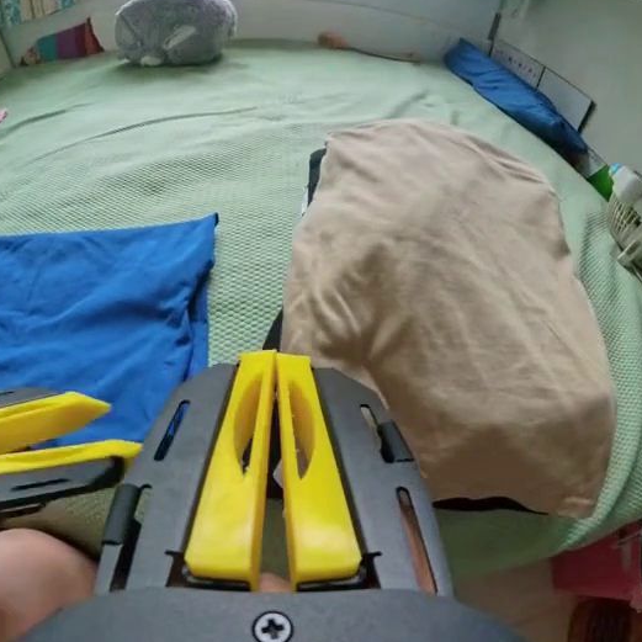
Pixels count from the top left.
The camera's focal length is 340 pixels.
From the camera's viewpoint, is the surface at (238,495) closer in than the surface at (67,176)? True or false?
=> True
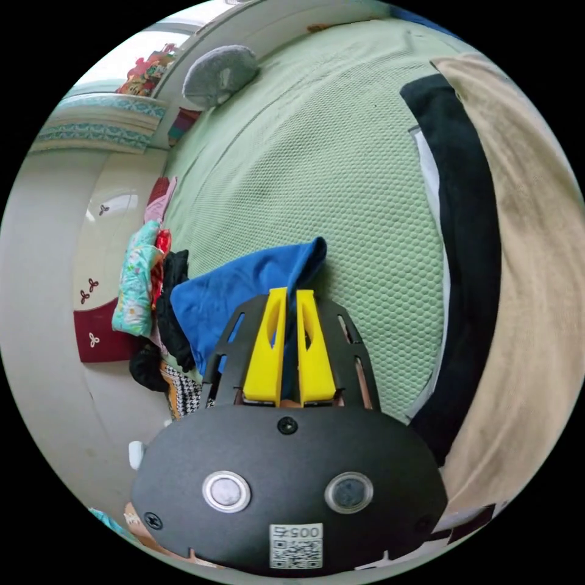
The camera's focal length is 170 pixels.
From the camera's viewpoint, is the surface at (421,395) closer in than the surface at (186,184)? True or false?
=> True
